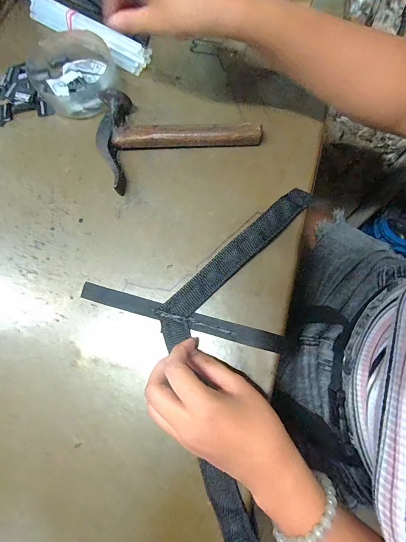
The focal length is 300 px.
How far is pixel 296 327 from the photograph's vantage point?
1.344 ft

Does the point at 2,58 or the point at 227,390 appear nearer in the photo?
the point at 227,390

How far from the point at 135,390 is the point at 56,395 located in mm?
73

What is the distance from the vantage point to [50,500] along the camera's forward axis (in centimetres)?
27.0

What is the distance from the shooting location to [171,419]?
238 mm

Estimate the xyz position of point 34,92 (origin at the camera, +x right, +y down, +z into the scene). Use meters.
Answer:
(-0.209, -0.224, 0.368)

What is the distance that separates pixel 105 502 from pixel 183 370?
13.4 centimetres

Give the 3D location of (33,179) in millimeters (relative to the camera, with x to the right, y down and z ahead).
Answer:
(-196, -108, 350)

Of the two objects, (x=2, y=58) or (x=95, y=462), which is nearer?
(x=95, y=462)

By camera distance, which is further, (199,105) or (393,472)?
(199,105)

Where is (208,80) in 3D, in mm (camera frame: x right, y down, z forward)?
(8, -243, 361)

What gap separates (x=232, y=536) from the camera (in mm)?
258

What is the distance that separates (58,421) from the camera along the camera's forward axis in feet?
0.941

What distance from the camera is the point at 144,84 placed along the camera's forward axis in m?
0.376

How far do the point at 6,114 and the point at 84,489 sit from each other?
0.419m

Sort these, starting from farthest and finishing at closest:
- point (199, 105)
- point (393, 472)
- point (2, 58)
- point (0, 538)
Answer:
point (2, 58) > point (199, 105) > point (0, 538) > point (393, 472)

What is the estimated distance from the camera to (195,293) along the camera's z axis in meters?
0.303

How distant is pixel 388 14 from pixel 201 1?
0.314m

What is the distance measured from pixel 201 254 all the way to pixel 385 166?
0.537 metres

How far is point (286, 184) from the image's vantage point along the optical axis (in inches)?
12.85

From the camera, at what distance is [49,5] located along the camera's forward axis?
380mm

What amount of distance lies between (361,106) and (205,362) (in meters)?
0.283

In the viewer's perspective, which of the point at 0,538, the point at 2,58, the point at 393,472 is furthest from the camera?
the point at 2,58
